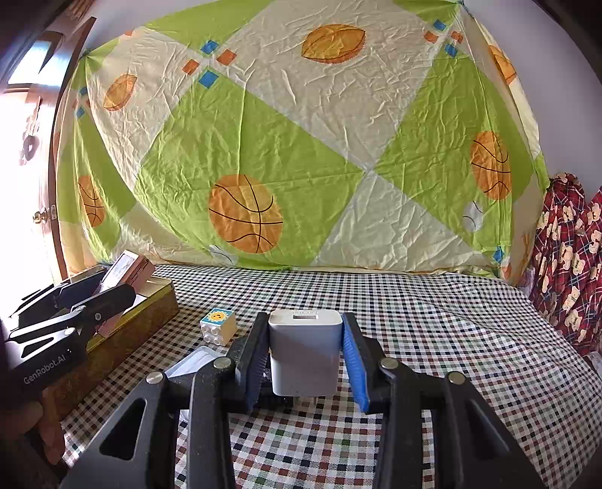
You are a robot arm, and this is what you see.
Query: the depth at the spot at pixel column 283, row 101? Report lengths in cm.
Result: ~36.5 cm
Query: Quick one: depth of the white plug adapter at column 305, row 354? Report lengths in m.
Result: ~0.109 m
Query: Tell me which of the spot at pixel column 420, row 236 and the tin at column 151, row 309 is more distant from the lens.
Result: the spot at pixel column 420, row 236
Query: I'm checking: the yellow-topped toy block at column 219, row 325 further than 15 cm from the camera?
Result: yes
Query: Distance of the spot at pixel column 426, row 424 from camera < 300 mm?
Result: yes
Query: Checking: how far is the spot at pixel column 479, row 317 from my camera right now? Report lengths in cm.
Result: ~28.8 cm
